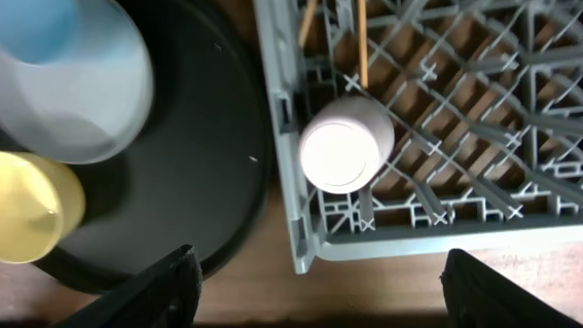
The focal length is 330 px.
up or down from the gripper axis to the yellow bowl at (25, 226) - down
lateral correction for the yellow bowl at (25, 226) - left
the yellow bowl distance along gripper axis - 22.8 centimeters
